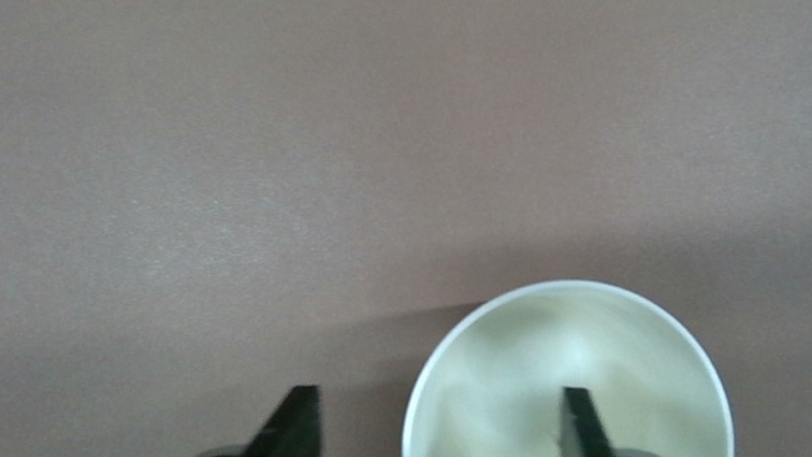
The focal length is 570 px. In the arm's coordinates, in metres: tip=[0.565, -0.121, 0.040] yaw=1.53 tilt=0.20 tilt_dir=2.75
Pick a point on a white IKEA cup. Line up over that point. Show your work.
White IKEA cup: pixel (480, 456)
Going straight down, the gripper lands at: (438, 431)
Gap right in the picture ≈ 0.015 m
Gap up in the picture ≈ -0.017 m
Picture right, in the arm's axes = (cos(yaw), sin(yaw)) = (cos(1.53), sin(1.53)) = (0.041, 0.999)
Picture up, in the arm's axes = (-sin(yaw), cos(yaw)) = (-0.999, 0.041)
Move = gap right × picture right + gap up × picture up = 0.015 × (0.041, 0.999) + (-0.017) × (-0.999, 0.041) = (0.018, 0.014) m
Target = tip + move = (0.565, -0.121) + (0.018, 0.014) = (0.583, -0.107) m
Length of the move = √(0.018² + 0.014²) = 0.023 m
Lined up before the move (within 0.02 m)? 0.023 ≥ 0.02, so no
